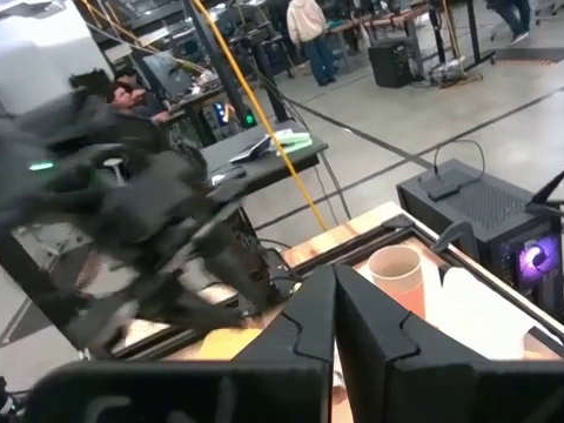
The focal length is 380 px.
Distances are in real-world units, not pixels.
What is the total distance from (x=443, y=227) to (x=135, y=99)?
3.064m

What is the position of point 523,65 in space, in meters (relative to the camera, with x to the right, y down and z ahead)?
(2.743, -1.662, 4.179)

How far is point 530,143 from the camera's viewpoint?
2747 mm

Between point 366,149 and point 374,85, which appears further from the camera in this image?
point 374,85

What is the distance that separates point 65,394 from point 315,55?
619.7 centimetres

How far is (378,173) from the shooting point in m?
3.238

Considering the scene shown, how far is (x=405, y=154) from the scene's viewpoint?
10.996ft

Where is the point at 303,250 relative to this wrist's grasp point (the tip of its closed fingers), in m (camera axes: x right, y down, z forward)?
(0.041, 0.083, 0.882)

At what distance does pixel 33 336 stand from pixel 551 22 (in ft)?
22.676

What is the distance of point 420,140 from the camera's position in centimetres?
347.6

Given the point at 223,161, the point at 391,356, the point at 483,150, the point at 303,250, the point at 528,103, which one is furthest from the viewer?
the point at 528,103

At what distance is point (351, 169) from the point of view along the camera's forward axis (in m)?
3.477

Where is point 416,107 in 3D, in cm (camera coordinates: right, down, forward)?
(155.2, -119.8, 432.6)

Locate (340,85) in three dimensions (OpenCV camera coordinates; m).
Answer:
(0.940, -2.028, 6.104)

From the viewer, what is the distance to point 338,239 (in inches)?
38.47

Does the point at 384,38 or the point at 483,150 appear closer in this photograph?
the point at 483,150

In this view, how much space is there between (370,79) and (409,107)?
1.819 m

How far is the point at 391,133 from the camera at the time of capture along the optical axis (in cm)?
387.4

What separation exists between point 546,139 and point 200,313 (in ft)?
10.488

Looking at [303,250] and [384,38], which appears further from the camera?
[384,38]

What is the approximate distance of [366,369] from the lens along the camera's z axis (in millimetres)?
73

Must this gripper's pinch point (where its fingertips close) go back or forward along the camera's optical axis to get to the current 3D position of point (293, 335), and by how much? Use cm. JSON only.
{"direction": "back", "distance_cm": 4.2}

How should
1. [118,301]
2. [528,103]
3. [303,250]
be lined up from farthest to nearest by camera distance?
[528,103] → [303,250] → [118,301]

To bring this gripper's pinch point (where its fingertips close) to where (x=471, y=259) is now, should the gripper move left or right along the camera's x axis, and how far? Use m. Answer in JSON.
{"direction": "right", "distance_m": 0.398}

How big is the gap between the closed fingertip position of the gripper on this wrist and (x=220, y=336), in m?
0.763

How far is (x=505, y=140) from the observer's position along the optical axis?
291.0 cm

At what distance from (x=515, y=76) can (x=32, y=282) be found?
4715 millimetres
